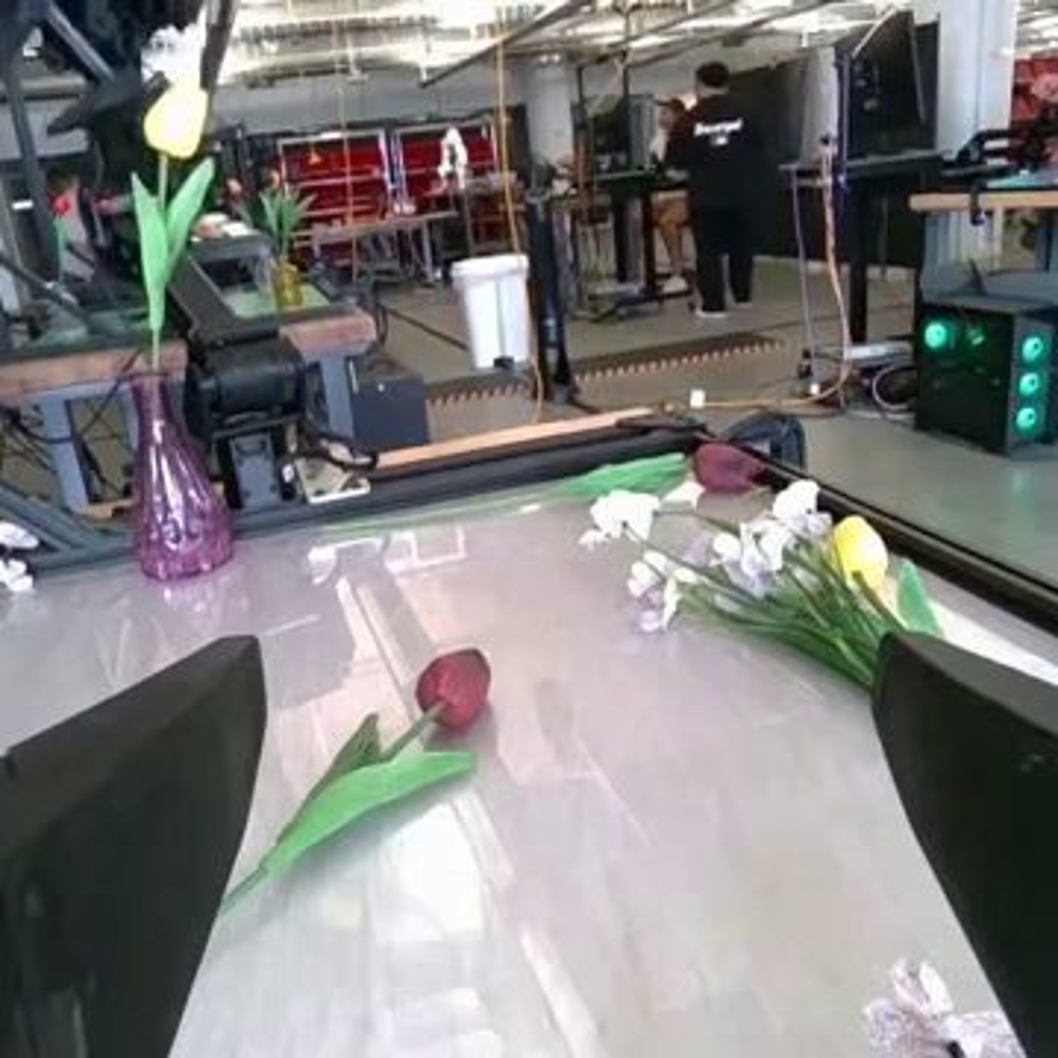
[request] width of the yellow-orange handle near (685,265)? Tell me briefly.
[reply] This photo doesn't show any yellow-orange handle.
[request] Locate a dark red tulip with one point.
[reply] (448,692)
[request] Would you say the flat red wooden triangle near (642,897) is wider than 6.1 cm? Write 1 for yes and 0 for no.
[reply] This photo doesn't show any flat red wooden triangle.
